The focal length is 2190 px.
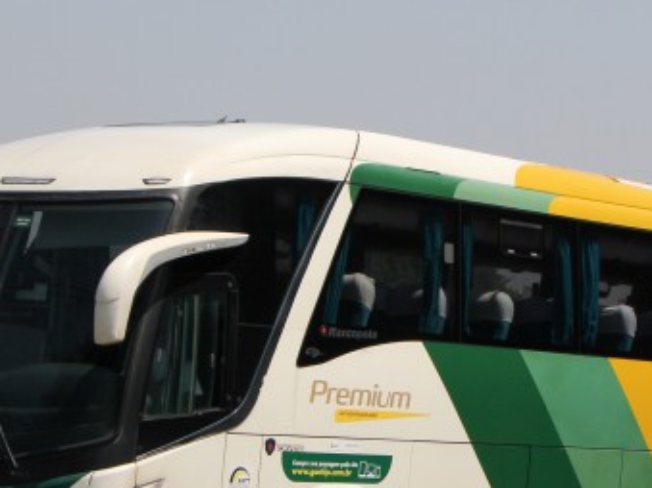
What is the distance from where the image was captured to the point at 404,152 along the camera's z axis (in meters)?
16.3

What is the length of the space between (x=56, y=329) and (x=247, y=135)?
2.09 meters

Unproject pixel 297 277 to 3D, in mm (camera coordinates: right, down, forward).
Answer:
(-197, 231, 15030)

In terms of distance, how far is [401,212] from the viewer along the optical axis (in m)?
16.1

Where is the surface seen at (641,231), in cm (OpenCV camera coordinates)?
(270, -11, 1870)

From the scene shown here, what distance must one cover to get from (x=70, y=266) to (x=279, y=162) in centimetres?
174

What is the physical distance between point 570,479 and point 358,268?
330 centimetres

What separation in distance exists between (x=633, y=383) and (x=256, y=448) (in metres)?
4.74

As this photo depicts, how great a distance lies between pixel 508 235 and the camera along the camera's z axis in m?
17.1

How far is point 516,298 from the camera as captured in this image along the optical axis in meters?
17.1

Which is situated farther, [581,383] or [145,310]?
[581,383]

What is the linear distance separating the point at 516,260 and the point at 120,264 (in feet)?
15.3

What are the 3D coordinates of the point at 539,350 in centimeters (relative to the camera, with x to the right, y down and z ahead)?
(169, 85, 1733)

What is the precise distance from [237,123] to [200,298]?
6.13 ft

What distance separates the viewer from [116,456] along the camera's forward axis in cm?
1378

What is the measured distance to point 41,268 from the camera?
1431cm

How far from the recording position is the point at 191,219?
14.4 metres

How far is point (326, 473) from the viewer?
15.4 metres

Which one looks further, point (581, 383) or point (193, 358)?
point (581, 383)

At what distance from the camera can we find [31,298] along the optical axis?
1422 centimetres

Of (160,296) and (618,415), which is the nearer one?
(160,296)
